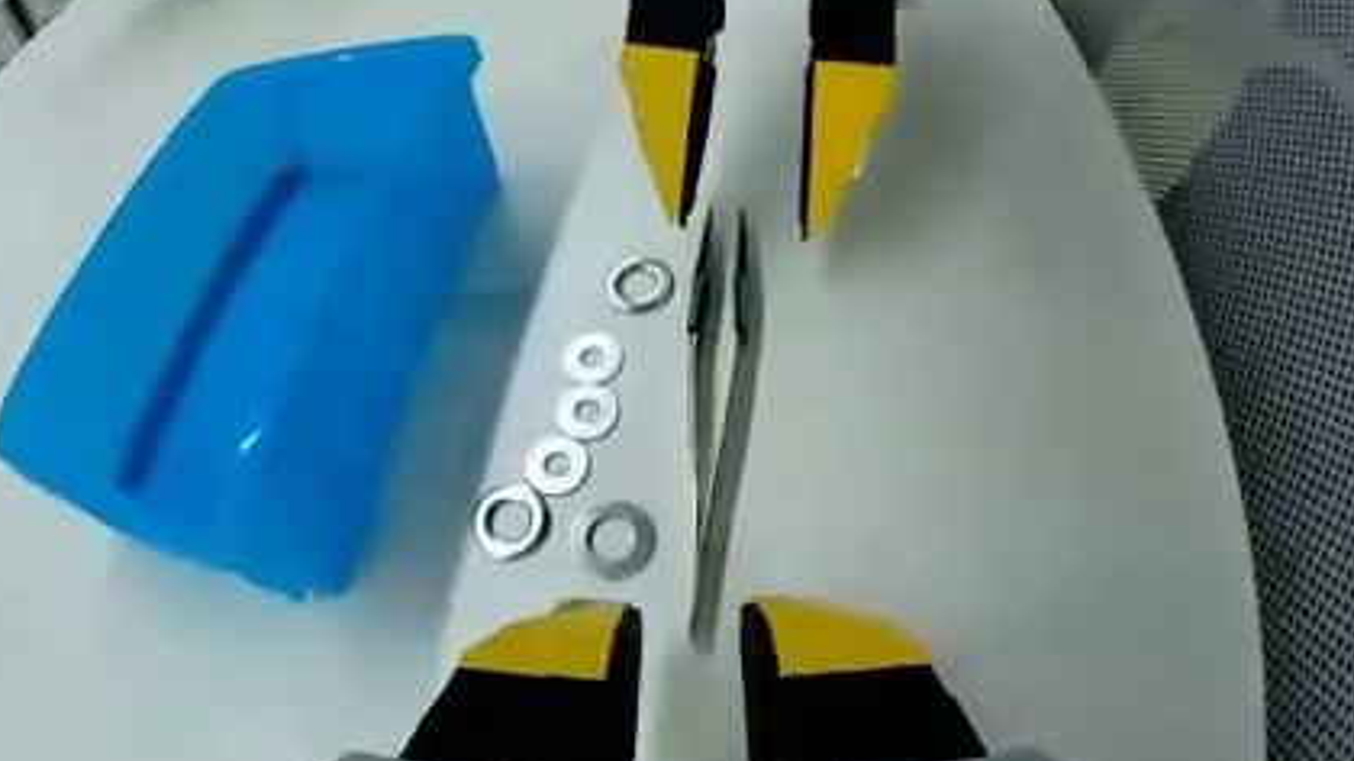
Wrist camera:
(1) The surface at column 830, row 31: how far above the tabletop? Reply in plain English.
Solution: It's 0.066 m up.
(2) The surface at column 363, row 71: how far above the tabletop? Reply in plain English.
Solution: It's 0.047 m up.
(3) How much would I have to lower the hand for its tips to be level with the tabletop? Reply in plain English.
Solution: The drop is 0.024 m.
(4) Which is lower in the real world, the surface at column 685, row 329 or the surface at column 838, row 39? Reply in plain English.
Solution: It's the surface at column 685, row 329.
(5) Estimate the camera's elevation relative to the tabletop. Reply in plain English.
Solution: It's 0.151 m up.
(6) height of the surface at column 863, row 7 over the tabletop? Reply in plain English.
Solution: Its height is 0.071 m.
